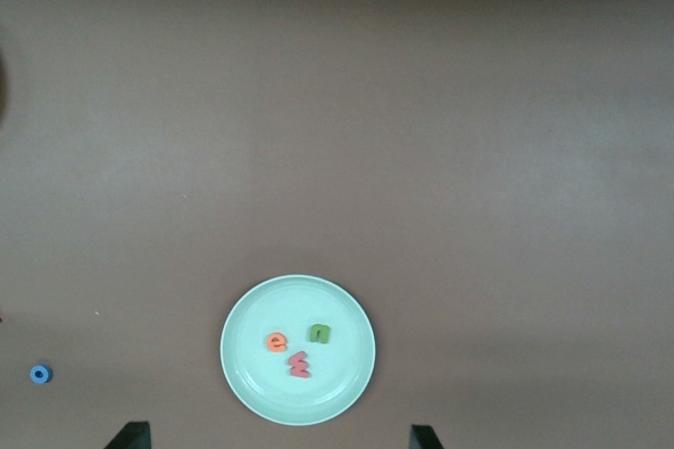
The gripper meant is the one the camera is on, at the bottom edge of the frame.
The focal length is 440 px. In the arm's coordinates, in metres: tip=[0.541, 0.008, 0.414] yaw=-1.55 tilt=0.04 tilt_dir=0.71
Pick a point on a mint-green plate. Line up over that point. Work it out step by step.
Mint-green plate: at (289, 304)
Going straight down, the gripper lands at: (310, 294)
Error right in the picture ≈ -0.027 m
Error up in the picture ≈ -0.012 m
Picture right, in the arm's axes = (cos(yaw), sin(yaw)) = (cos(-1.55), sin(-1.55)) = (0.021, -1.000)
Picture up, in the arm's axes = (-sin(yaw), cos(yaw)) = (1.000, 0.021)
Move = error right × picture right + error up × picture up = -0.027 × (0.021, -1.000) + (-0.012) × (1.000, 0.021) = (-0.013, 0.027) m
New position = tip + move = (0.541, 0.008) + (-0.013, 0.027) = (0.528, 0.035) m
Length of the move = √((-0.013)² + 0.027²) = 0.030 m
Lined up before the move (within 0.02 m)? 0.030 ≥ 0.02, so no
